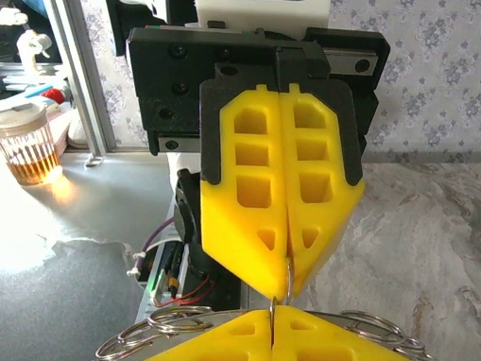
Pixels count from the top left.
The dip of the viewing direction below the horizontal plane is 35°.
